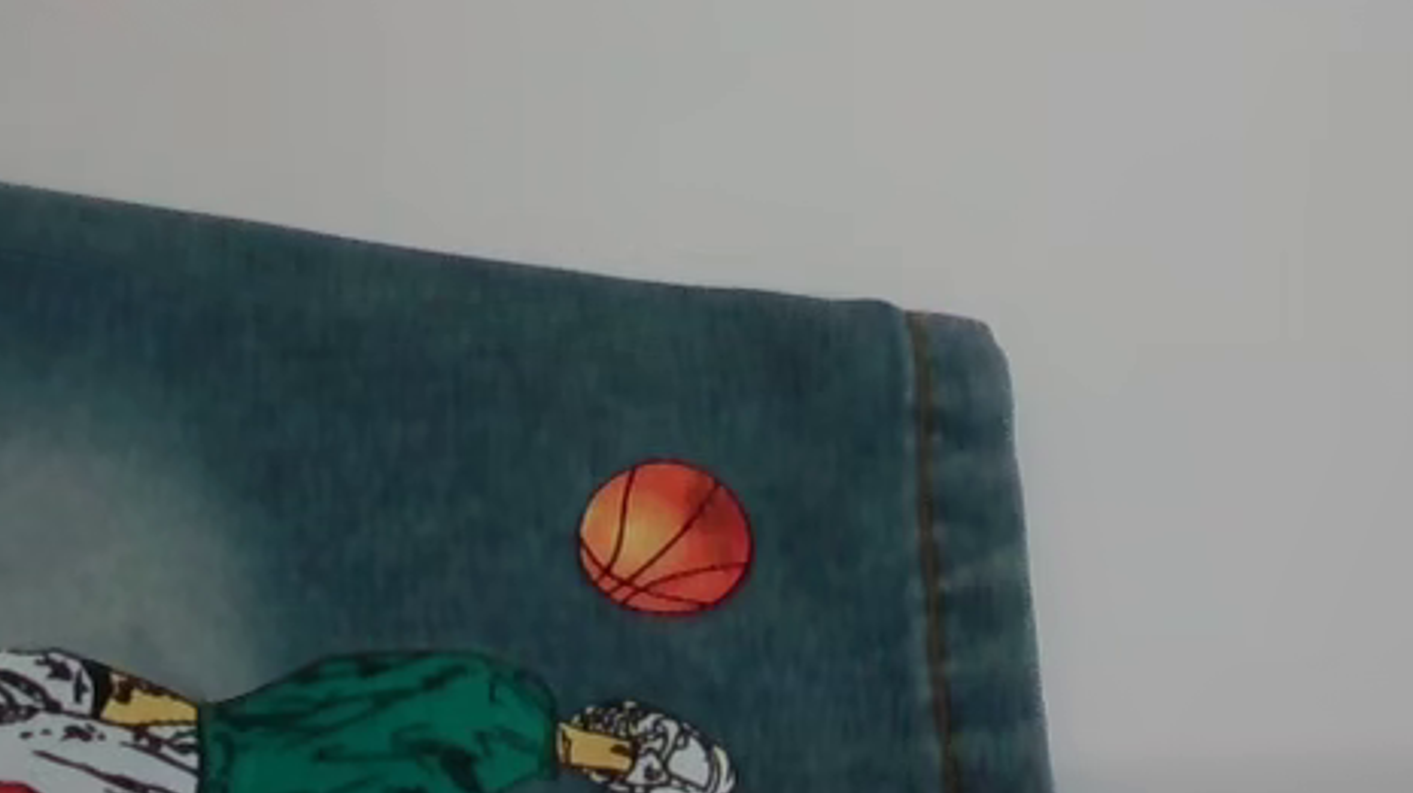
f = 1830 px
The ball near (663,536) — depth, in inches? 11.3 inches.
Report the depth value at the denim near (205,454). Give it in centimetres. 28.9 centimetres.
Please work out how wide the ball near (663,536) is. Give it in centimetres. 2.7 centimetres.
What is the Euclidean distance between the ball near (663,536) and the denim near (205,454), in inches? 2.9 inches.
